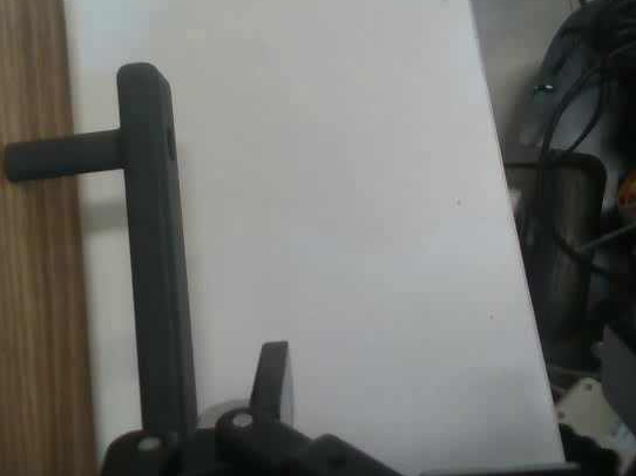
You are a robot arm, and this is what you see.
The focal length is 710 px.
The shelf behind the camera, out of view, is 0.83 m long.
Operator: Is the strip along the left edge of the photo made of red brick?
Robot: No, it's brown wood grain.
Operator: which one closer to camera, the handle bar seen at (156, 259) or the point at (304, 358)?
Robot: The handle bar seen at (156, 259)
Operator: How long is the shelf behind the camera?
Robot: The shelf behind the camera is 0.83 m long.
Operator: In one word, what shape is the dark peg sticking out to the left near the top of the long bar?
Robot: Cylindrical
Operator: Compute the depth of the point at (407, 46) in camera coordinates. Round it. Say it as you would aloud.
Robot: Twelve inches
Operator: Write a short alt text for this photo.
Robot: Dark gripper parts reach over a plain white surface, with wood to the left and clutter with cables to the right.
